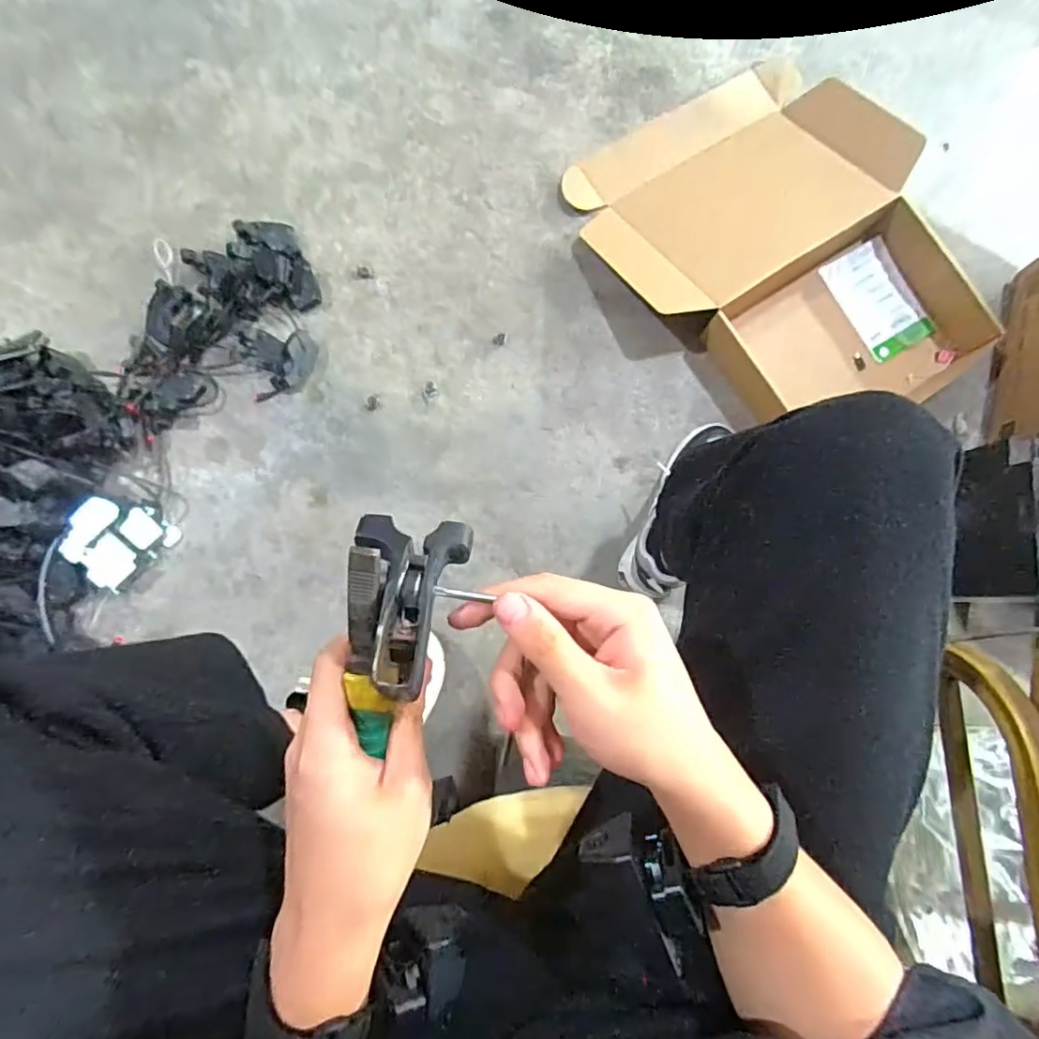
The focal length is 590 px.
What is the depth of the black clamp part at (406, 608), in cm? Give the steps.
Edge pixels: (454, 521), (390, 700)
Actual size ≈ 8.0 cm
Apparent size = √((454 − 390)² + (700 − 521)²) = 190 px
Depth = focal length × actual size / apparent size = 590 × 8.0 / 190 = 24.8 cm
